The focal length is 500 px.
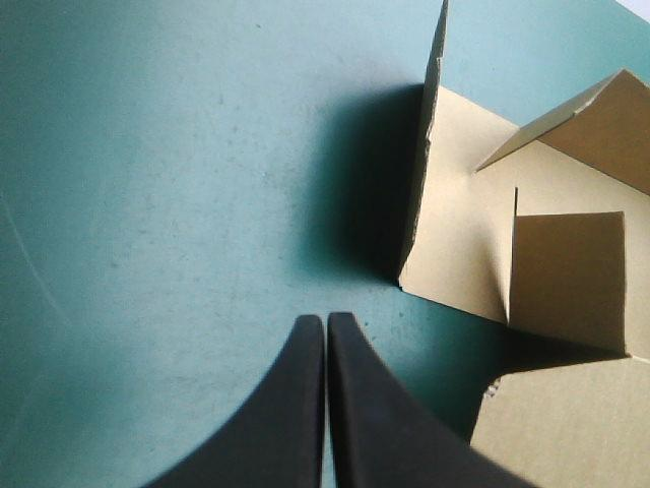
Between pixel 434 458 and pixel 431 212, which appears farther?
pixel 431 212

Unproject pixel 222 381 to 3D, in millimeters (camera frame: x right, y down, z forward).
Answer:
(-57, 95, 294)

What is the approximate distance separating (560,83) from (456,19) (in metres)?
0.136

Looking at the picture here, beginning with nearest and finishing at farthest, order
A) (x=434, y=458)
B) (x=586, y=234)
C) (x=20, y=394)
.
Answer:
(x=434, y=458) < (x=20, y=394) < (x=586, y=234)

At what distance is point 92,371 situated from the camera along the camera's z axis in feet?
0.863

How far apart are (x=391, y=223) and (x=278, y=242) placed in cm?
9.6

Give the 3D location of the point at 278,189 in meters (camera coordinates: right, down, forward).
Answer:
(-0.029, -0.020, 0.342)

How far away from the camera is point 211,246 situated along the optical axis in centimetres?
30.9

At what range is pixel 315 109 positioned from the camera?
37.3cm

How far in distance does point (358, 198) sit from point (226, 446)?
1.018ft

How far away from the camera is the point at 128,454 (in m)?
0.262

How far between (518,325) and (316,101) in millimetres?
233

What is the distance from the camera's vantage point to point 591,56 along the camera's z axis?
0.540 meters

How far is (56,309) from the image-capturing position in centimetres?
26.2

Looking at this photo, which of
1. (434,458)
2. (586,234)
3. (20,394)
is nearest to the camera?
(434,458)

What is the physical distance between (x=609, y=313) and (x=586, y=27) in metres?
0.369

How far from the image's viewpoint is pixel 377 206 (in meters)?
0.379

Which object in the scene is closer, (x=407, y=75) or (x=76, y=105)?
(x=76, y=105)

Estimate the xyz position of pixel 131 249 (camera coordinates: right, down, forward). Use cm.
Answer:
(-10.7, 1.7, 28.6)

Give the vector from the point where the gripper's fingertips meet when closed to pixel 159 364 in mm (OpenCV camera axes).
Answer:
(-91, 49, 159)

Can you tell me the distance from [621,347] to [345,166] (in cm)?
21.1

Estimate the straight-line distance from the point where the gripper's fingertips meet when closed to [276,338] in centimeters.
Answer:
20.3

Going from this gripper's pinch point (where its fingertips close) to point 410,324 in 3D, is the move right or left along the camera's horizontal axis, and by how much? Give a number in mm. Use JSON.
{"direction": "right", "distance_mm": 64}

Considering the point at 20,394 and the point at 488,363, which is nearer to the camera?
the point at 20,394

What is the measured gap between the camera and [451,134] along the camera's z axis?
1.383 ft

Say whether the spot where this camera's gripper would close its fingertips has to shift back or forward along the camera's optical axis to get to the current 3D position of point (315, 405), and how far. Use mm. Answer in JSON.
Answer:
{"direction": "back", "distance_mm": 39}

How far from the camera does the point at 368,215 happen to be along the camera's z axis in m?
0.372
